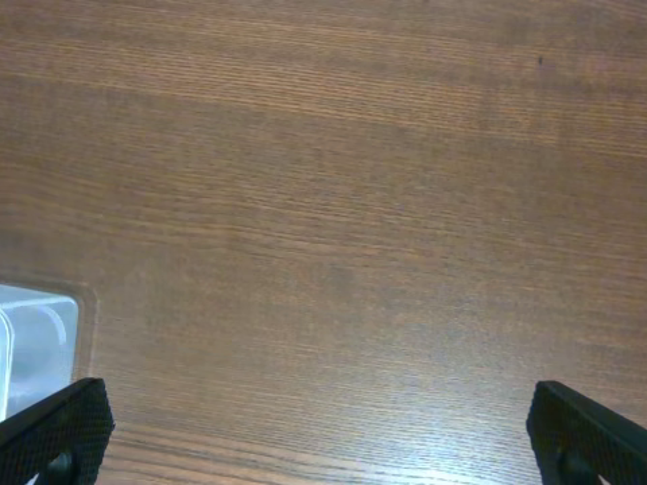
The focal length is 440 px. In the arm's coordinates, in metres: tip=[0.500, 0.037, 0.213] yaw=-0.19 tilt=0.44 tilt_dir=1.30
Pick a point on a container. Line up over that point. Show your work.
Container: at (2, 328)
Spot straight below the gripper: (303, 291)
Offset right in the image ≈ -0.150 m
Offset up in the image ≈ -0.008 m
Image right, in the arm's axes = (cos(yaw), sin(yaw)) = (cos(-0.19), sin(-0.19)) = (0.982, -0.189)
Image up, in the arm's axes = (-sin(yaw), cos(yaw)) = (0.189, 0.982)
Move = offset right × image right + offset up × image up = -0.150 × (0.982, -0.189) + (-0.008) × (0.189, 0.982) = (-0.149, 0.020) m
New position = tip + move = (0.500, 0.037) + (-0.149, 0.020) = (0.351, 0.057) m
Distance to move = √((-0.149)² + 0.020²) = 0.150 m
Already lined up (within 0.02 m)? 0.150 ≥ 0.02, so no
